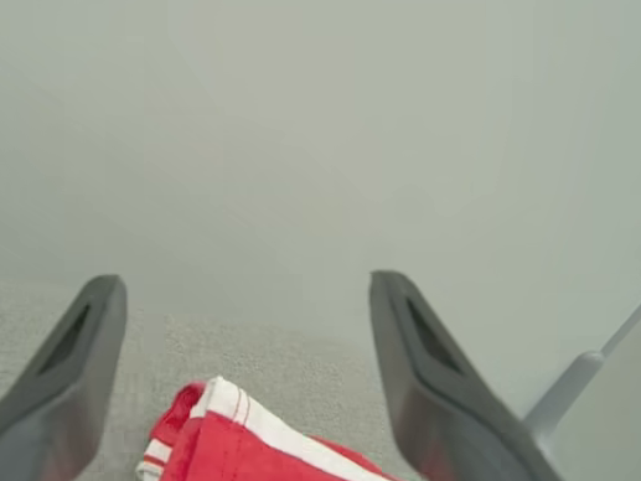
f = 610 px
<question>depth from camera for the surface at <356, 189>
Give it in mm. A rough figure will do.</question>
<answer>690</answer>
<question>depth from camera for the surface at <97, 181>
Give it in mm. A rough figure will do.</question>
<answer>610</answer>
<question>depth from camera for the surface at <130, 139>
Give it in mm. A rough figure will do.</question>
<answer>594</answer>
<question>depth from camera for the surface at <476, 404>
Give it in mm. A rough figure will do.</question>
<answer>82</answer>
